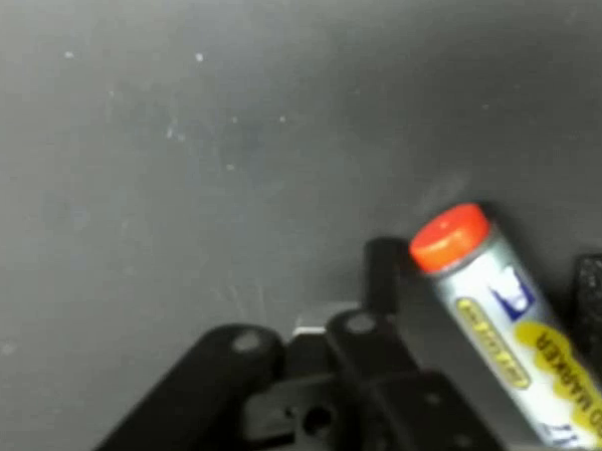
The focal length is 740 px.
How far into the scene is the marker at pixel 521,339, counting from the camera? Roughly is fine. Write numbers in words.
One hundred fifty millimetres

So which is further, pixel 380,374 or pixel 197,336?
Pixel 197,336

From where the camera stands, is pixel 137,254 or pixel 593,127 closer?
Pixel 593,127

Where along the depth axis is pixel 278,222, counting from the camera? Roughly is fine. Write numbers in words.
One hundred sixty-seven millimetres

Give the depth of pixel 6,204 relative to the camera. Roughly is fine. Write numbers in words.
One hundred eighty millimetres

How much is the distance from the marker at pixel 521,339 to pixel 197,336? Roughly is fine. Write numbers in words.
Seventy-eight millimetres

